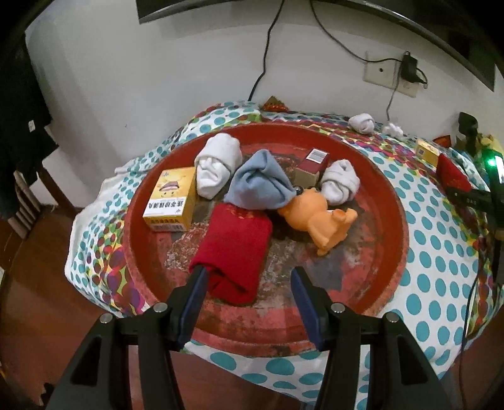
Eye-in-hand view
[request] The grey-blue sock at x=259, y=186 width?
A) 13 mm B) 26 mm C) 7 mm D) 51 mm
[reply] D) 51 mm
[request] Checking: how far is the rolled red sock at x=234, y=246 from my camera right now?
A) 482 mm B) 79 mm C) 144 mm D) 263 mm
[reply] C) 144 mm
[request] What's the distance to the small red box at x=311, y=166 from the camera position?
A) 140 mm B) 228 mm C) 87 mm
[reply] B) 228 mm
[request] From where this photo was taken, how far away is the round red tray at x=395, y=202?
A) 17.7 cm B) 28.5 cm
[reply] A) 17.7 cm
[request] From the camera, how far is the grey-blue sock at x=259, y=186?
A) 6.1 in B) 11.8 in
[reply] A) 6.1 in
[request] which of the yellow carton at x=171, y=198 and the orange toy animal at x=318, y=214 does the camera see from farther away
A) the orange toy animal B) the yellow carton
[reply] B) the yellow carton
